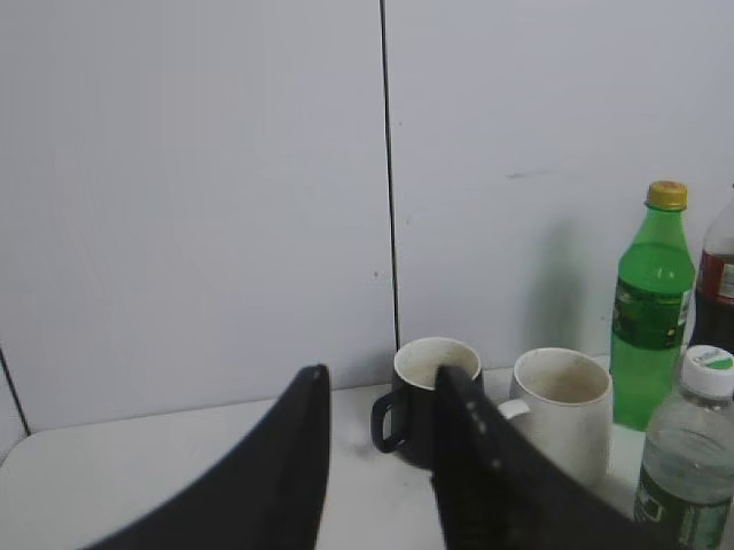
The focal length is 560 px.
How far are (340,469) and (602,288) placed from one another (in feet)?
1.16

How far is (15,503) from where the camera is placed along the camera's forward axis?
501mm

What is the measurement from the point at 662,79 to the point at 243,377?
524mm

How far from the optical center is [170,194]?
20.63 inches

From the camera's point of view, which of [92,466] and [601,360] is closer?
[92,466]

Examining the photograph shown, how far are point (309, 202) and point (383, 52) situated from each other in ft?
0.51

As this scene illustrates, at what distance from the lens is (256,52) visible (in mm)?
490

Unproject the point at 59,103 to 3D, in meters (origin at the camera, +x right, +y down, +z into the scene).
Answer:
(-0.260, -0.129, 0.481)

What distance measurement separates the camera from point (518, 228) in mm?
597

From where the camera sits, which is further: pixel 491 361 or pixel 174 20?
pixel 491 361

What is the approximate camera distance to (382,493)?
0.49 meters

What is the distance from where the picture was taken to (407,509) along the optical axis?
477mm

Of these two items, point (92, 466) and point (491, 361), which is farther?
point (491, 361)

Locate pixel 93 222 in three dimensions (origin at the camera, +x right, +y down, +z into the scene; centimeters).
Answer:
(-25.1, -3.0, 52.2)

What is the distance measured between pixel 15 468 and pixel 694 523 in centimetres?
58.0

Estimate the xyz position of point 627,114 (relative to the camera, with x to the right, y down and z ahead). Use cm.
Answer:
(26.0, -14.2, 56.8)

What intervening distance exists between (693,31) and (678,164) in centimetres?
13.1

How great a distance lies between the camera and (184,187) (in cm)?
52.4

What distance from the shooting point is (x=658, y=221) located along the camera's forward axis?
503 millimetres

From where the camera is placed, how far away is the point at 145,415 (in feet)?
1.99
